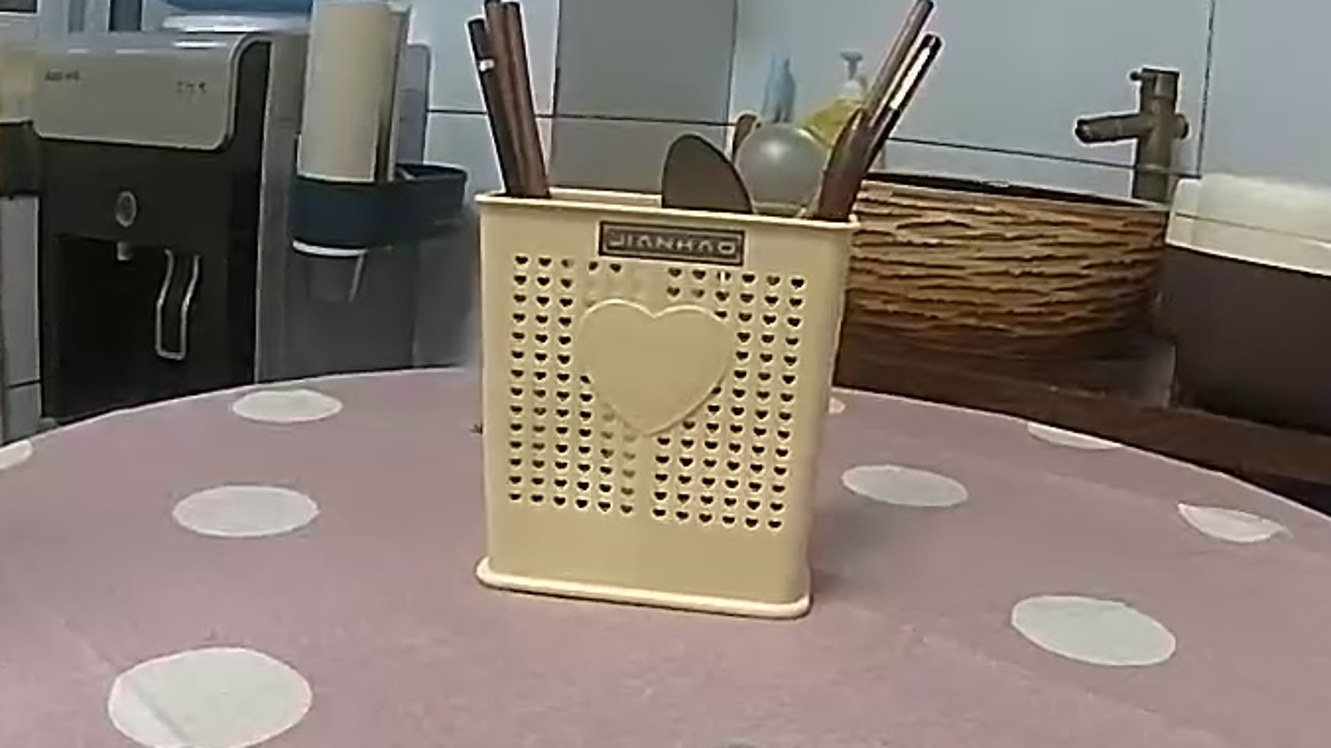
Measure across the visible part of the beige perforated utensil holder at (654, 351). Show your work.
True size ≈ 13.0 cm
Opposite edges: (486, 382), (822, 422)
Size in pixels = √((822 - 486)² + (422 - 382)²) = 338 px
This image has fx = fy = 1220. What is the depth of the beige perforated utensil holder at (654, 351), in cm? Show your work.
Depth = focal length × true size / size in pixels = 1220 × 13.0 / 338 = 46.9 cm
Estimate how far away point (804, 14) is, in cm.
146.4
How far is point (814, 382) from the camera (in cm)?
45.2
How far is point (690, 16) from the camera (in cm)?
139.9
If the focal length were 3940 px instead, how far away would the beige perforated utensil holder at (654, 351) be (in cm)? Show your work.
Depth = focal length × true size / size in pixels = 3940 × 13.0 / 338 = 151.5 cm
